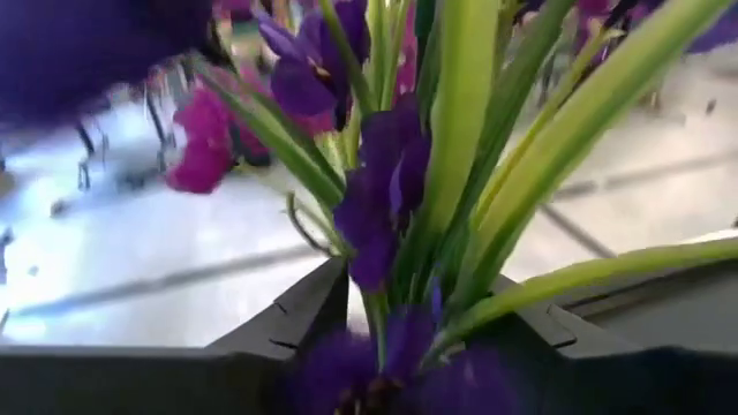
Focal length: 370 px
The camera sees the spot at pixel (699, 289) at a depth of 14.7 in.
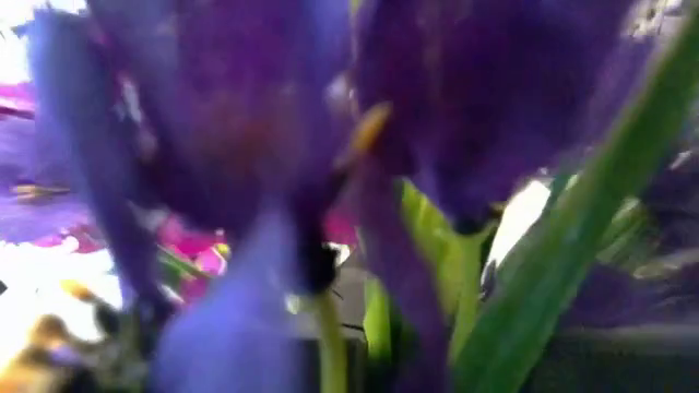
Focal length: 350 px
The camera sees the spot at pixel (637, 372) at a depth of 1.5 in.
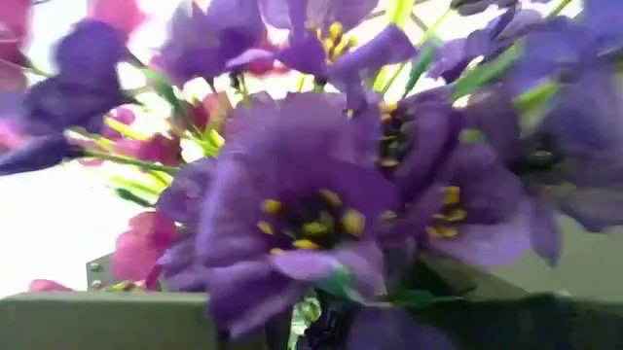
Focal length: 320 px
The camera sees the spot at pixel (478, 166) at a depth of 3.0 in.
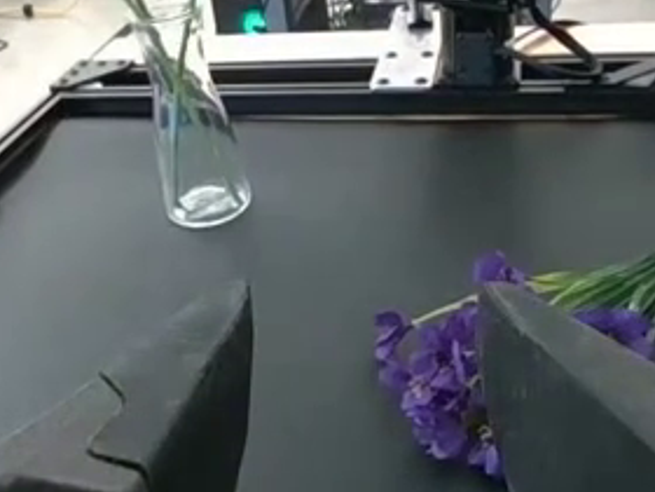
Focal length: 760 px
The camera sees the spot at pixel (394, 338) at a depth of 14.8 in.
